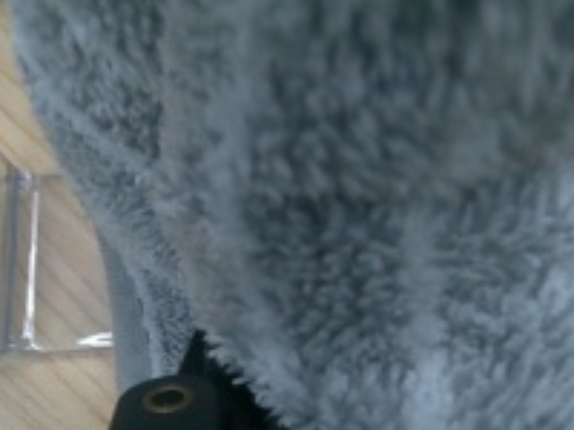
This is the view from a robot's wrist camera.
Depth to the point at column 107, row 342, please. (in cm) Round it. approximately 15 cm
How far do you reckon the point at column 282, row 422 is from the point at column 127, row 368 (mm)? approximately 76 mm
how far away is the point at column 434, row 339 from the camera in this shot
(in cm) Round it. approximately 7 cm
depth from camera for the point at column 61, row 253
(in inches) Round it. approximately 6 in
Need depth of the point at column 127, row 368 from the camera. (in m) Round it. approximately 0.14 m
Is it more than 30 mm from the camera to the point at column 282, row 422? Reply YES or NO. YES
